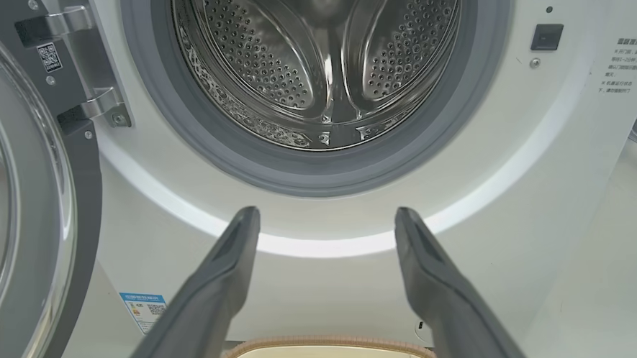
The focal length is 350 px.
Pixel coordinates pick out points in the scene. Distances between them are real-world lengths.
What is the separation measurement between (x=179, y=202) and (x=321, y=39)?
39.0 centimetres

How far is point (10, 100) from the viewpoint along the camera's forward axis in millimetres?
225

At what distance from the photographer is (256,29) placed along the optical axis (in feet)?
2.007

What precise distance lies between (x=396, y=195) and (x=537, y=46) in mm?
189

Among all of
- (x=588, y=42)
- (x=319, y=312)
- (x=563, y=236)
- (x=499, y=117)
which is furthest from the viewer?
(x=319, y=312)

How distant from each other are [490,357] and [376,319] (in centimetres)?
45.3

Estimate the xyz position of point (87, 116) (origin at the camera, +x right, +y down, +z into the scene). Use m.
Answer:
(-0.203, -0.055, 0.311)

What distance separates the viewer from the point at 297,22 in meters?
0.612

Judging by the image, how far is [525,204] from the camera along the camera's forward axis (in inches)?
13.90

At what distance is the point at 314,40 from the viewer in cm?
62.8

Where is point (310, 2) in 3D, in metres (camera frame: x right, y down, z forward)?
(-0.014, -0.299, 0.590)

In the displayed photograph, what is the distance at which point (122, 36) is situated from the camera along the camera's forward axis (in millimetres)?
300

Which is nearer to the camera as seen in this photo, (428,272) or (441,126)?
(428,272)

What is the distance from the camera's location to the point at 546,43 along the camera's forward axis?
10.98 inches

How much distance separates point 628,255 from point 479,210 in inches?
21.68

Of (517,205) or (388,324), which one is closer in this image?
(517,205)

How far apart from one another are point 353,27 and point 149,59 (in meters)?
0.398

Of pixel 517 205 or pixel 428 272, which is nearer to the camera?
pixel 428 272

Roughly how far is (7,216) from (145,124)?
0.140 meters

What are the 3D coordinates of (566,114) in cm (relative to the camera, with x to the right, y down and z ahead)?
(21.3, -5.5, 29.7)

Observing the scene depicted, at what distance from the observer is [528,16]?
270 millimetres

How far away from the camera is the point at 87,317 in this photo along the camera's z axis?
2.021 ft

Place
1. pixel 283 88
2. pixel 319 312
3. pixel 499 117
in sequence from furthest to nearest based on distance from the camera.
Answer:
pixel 283 88 > pixel 319 312 > pixel 499 117
